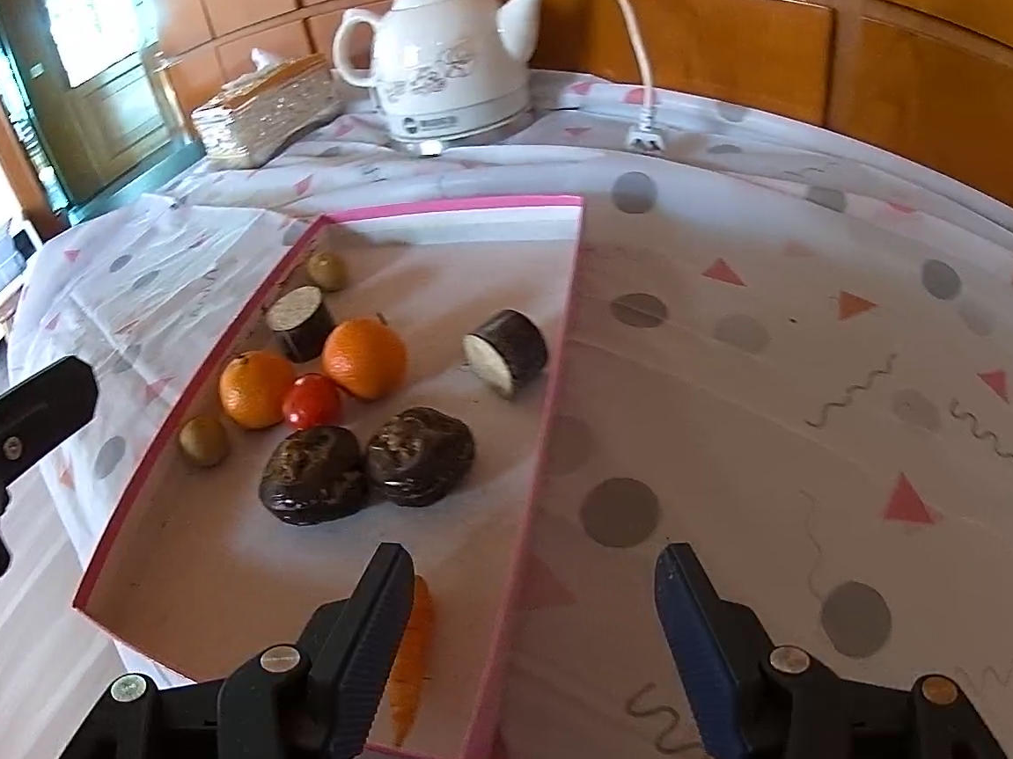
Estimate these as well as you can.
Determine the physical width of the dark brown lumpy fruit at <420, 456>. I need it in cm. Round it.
Around 4cm.

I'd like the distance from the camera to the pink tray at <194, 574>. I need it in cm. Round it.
Around 20cm.

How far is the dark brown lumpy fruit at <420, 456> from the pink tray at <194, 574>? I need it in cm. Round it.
Around 12cm.

